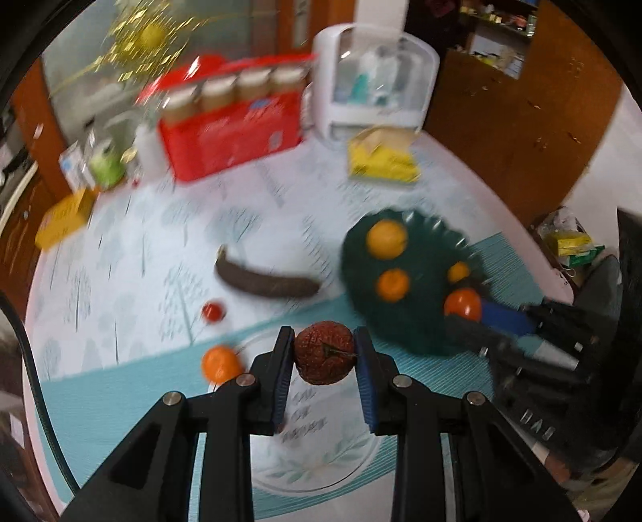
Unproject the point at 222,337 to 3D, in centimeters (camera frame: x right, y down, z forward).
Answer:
(-11.5, 7.7, 27.1)

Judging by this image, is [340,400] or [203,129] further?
[203,129]

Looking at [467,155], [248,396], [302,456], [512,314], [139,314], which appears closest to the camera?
[248,396]

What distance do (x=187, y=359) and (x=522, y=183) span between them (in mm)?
1967

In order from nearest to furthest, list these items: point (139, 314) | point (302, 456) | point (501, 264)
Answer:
point (302, 456) → point (139, 314) → point (501, 264)

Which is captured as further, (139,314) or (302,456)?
(139,314)

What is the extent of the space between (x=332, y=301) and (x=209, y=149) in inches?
13.30

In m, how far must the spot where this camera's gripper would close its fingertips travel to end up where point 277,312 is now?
0.172

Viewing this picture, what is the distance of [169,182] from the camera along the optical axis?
1.368 ft

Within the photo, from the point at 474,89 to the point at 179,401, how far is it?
7.102ft

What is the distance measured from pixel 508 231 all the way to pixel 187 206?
0.645m

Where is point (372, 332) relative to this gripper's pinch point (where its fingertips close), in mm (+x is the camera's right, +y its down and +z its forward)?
(59, 31, 132)

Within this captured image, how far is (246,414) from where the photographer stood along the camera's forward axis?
0.218 ft

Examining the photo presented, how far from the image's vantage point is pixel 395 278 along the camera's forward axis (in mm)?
288

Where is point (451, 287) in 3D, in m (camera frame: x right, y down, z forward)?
(0.181, 0.021, 0.304)

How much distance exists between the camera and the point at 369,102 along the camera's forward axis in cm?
42.0

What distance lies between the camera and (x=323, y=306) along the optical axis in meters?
0.304

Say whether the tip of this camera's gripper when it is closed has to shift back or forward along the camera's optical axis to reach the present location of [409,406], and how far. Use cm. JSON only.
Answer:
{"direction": "back", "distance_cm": 6.7}

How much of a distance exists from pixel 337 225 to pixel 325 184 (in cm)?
10.3

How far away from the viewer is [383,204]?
412 mm

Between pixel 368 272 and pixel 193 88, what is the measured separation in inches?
15.67

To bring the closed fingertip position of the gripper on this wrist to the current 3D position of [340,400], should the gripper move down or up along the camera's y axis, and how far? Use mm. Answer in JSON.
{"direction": "down", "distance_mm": 105}

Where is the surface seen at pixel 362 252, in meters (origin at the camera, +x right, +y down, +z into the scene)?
(0.058, -0.027, 0.333)

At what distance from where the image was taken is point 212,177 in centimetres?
42.7

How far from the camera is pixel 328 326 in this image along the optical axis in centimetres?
11.3

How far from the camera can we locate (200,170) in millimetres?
398
